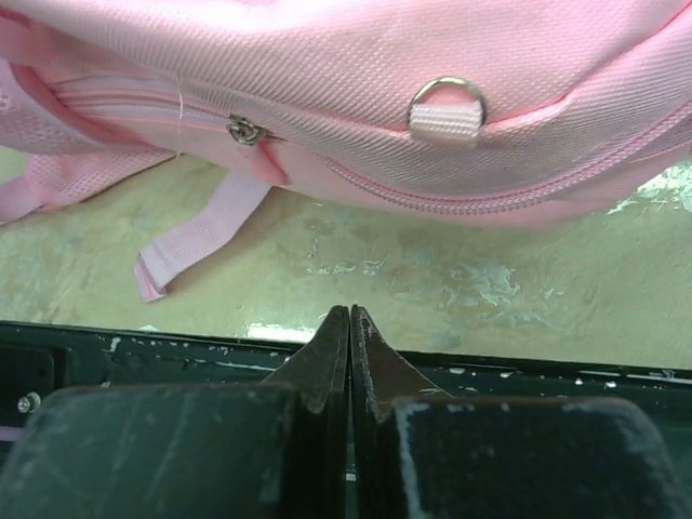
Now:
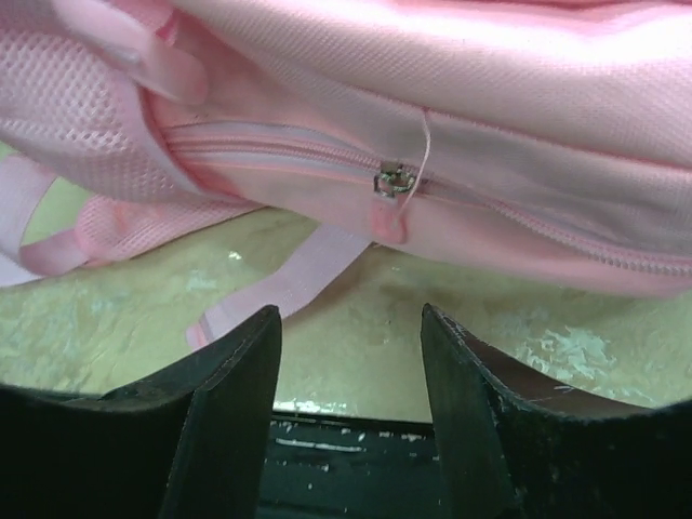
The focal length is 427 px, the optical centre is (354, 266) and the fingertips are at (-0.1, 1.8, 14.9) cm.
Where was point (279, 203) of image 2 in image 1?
[184, 150]
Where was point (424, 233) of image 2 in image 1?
[300, 175]
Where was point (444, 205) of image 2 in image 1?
[300, 151]
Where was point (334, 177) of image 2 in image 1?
[204, 127]
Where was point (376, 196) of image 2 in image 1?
[238, 145]
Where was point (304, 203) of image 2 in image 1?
[202, 150]
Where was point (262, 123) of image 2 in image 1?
[130, 77]
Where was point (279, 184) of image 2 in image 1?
[171, 133]
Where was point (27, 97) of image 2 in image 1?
out of view
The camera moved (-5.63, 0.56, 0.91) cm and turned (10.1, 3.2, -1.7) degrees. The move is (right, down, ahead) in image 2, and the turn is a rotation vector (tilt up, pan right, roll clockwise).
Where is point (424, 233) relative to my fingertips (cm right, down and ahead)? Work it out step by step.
In image 1: (300, 175)
Lens distortion: small
With the camera's turn undone = (300, 175) rotated by (-10.1, -3.2, 1.7) degrees = (279, 249)
Parallax in x = 279 - 424 = -145 px
Pixels from centre = 279 - 354 = -75 px
Depth = (focal length · move right - pixels from centre · move ahead) / parallax = (427 · (-5.63) - (-75) · 0.91) / (-145) = (-2404.01 - (-68.25)) / (-145) = -2335.76 / (-145) = 16.1 cm
Right of the camera = (x - centre x) · depth / focal length = (424 - 354) · 16.1 / 427 = 2.6 cm
Down from the camera = (y - centre y) · depth / focal length = (233 - 266) · 16.1 / 427 = -1.2 cm
From the fingertips = (right, down, depth) - fingertips = (2.6, -1.2, 16.1) - (-0.1, 1.8, 14.9) = (2.7, -3.0, 1.2) cm
Would closing now pinch that exact spot? no
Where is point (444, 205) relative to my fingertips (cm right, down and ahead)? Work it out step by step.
In image 1: (300, 151)
Lens distortion: small
With the camera's turn undone = (300, 151) rotated by (-10.1, -3.2, 1.7) degrees = (280, 226)
Parallax in x = 280 - 444 = -164 px
Pixels from centre = 280 - 354 = -74 px
Depth = (focal length · move right - pixels from centre · move ahead) / parallax = (427 · (-5.63) - (-74) · 0.91) / (-164) = (-2404.01 - (-67.34)) / (-164) = -2336.67 / (-164) = 14.2 cm
Right of the camera = (x - centre x) · depth / focal length = (444 - 354) · 14.2 / 427 = 3.0 cm
Down from the camera = (y - centre y) · depth / focal length = (205 - 266) · 14.2 / 427 = -2.0 cm
From the fingertips = (right, down, depth) - fingertips = (3.0, -2.0, 14.2) - (-0.1, 1.8, 14.9) = (3.1, -3.8, -0.7) cm
Would closing now pinch that exact spot? no
